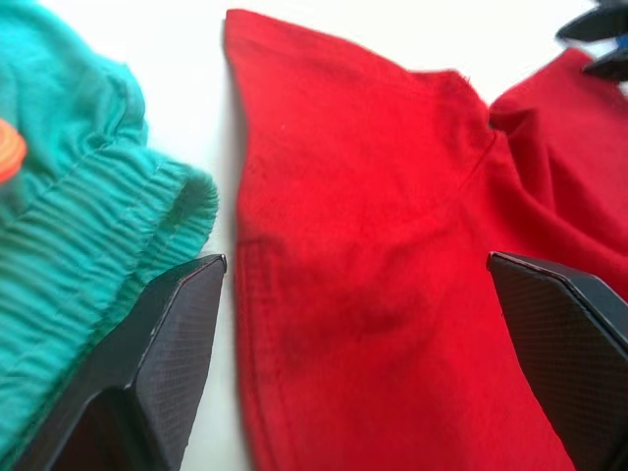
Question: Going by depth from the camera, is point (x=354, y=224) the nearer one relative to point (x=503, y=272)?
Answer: no

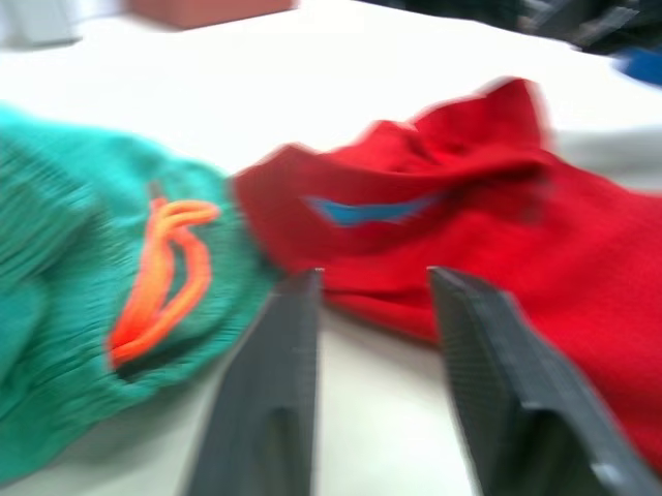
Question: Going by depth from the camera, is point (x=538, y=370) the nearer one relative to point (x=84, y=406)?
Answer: yes

